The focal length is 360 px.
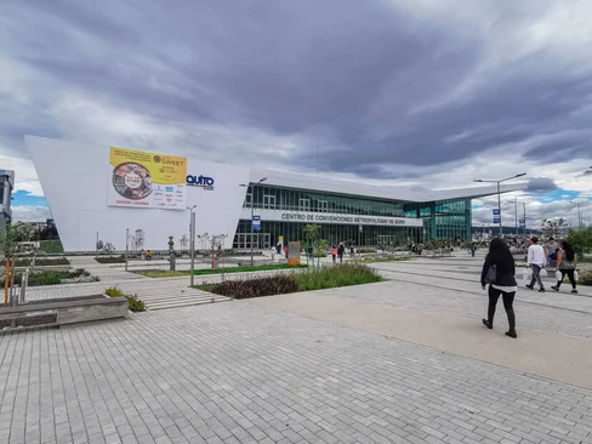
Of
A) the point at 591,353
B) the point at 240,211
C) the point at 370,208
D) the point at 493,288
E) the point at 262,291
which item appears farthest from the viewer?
the point at 370,208

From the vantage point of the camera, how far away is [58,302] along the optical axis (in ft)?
27.8

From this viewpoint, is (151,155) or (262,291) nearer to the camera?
(262,291)

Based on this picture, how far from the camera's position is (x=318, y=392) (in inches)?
176

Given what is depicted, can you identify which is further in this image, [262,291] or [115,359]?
[262,291]

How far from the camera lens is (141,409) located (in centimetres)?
412

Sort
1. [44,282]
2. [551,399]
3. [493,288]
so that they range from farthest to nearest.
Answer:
[44,282] > [493,288] > [551,399]

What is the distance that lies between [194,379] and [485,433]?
363cm

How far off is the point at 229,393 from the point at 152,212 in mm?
40206

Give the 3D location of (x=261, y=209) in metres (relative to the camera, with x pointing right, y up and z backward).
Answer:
(-5.01, 1.86, -52.79)

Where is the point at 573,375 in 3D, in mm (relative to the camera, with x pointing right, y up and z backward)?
(3856, -2136, -4758)

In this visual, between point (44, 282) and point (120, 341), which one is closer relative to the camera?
point (120, 341)

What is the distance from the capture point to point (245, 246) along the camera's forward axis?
167 feet

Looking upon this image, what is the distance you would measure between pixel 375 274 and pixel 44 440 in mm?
15413

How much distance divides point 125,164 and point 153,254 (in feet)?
33.9

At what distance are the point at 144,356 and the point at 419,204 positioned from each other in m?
78.6

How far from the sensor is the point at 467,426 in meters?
3.56

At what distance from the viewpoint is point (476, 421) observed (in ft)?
11.9

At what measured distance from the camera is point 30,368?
5.54 m

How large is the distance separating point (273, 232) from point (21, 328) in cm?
4579

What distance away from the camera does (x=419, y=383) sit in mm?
4648

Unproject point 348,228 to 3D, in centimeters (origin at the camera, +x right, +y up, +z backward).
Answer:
(941, -121, -6235)

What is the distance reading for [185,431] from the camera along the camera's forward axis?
362 cm
